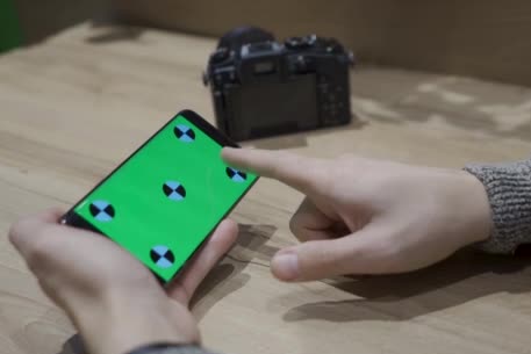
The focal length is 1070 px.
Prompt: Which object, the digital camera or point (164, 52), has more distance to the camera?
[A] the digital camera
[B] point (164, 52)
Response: B

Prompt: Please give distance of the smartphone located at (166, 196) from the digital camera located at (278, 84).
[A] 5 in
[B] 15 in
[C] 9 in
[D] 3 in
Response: C

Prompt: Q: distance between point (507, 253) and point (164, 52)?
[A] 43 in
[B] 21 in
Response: B

